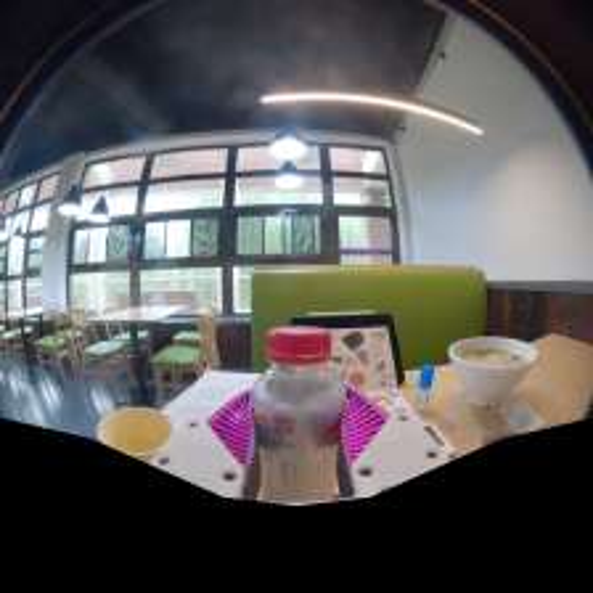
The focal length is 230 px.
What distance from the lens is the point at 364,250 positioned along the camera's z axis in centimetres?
286.8

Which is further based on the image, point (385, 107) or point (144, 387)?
point (385, 107)

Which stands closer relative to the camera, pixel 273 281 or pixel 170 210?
pixel 273 281

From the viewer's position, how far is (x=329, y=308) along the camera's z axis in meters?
1.053

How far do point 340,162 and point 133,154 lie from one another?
3.192m

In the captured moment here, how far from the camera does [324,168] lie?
9.126ft

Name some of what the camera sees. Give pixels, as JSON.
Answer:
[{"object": "table", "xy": [544, 393]}, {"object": "bowl", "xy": [493, 366]}]

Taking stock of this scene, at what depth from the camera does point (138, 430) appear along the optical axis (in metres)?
0.166

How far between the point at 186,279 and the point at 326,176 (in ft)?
7.549

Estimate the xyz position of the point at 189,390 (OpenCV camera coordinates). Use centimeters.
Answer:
(-22.7, 19.9, 41.6)

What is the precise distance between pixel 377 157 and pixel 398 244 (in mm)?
1379

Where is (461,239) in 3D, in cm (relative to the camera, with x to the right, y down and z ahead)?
(138.0, -46.8, 153.9)

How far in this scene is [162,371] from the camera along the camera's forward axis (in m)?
1.399

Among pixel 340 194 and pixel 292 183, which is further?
pixel 340 194

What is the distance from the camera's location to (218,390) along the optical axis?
17.09 inches

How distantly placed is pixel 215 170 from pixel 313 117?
154.2 cm

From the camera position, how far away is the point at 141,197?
2.518 metres

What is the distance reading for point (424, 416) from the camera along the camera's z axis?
0.291 metres
